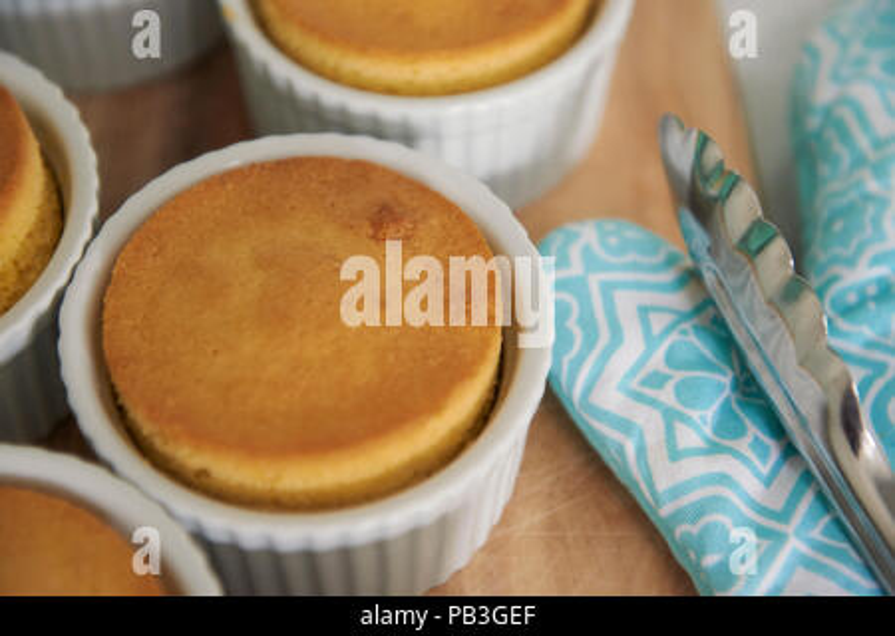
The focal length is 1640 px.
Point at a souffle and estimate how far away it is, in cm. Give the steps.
Location: (289, 340)
Endpoints: (106, 301), (496, 376)
Apparent size = √((496 − 106)² + (376 − 301)²) = 397 px
Real size ≈ 7.4 cm
Depth = focal length × real size ÷ apparent size = 1640 × 7.4 ÷ 397 = 30.6 cm
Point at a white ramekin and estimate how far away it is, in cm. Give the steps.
Location: (351, 533)
Endpoints: (116, 215), (466, 561)
Apparent size = √((466 − 116)² + (561 − 215)²) = 492 px
Real size ≈ 9.1 cm
Depth = focal length × real size ÷ apparent size = 1640 × 9.1 ÷ 492 = 30.3 cm
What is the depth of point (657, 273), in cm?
35.9
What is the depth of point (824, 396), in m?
0.31
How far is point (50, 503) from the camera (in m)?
0.28
